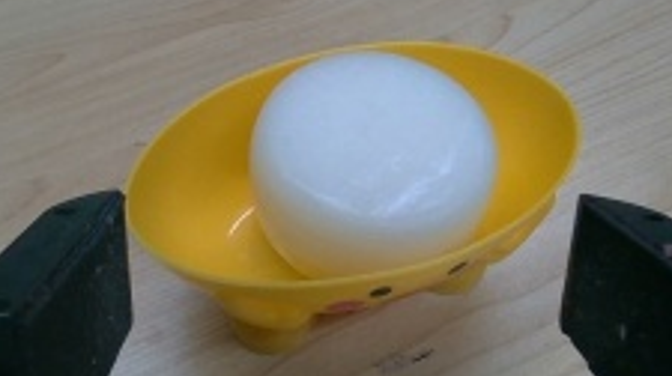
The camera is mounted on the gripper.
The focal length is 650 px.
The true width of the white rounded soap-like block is 6 cm.
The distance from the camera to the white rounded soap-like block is 16 cm.
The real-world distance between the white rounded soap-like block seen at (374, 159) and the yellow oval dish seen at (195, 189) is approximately 5 cm.
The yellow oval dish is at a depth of 19 cm.
